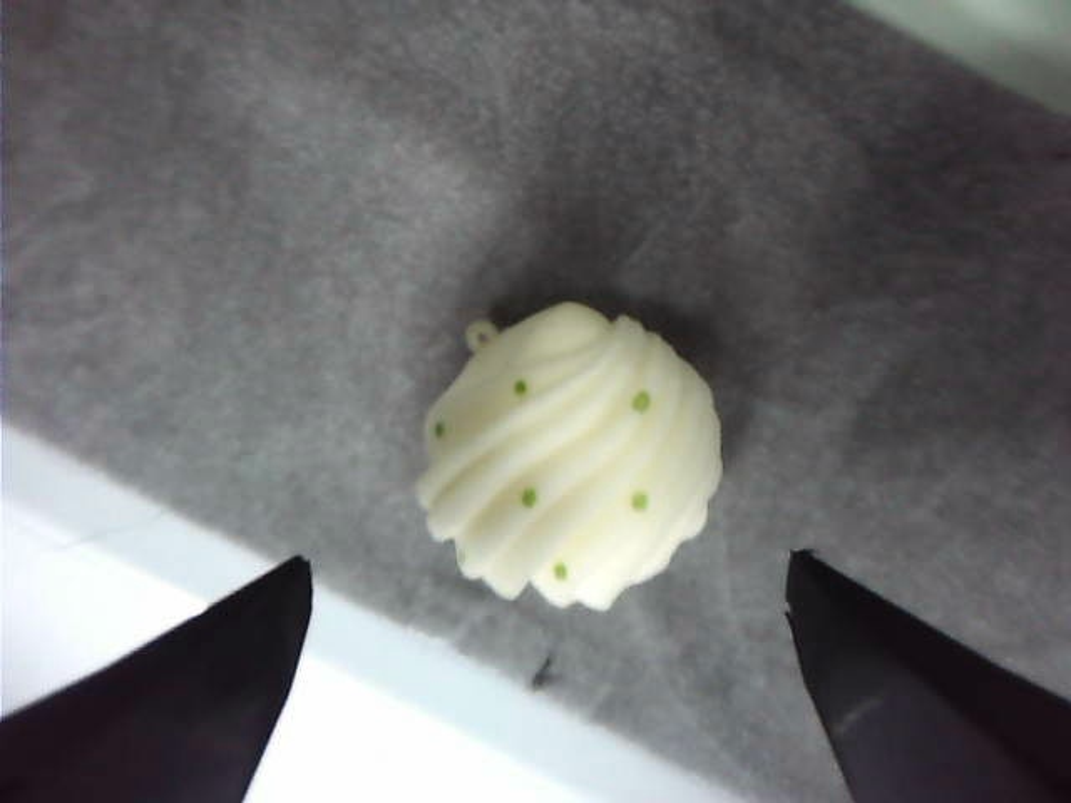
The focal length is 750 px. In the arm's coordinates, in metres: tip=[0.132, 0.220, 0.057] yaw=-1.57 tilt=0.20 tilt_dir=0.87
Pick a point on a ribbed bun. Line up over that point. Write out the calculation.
Ribbed bun: pixel (573, 454)
Going straight down, the gripper lands at: (563, 554)
Error right in the image ≈ 0.001 m
Error up in the image ≈ 0.018 m
Image right, in the arm's axes = (cos(yaw), sin(yaw)) = (cos(-1.57), sin(-1.57)) = (0.001, -1.000)
Image up, in the arm's axes = (-sin(yaw), cos(yaw)) = (1.000, 0.001)
Move = error right · image right + error up · image up = 0.001 · (0.001, -1.000) + 0.018 · (1.000, 0.001) = (0.018, -0.001) m
Target = tip + move = (0.132, 0.220) + (0.018, -0.001) = (0.150, 0.219) m
Distance to move = √(0.018² + (-0.001)²) = 0.018 m
Lined up already (within 0.02 m)? 0.018 < 0.02, so yes
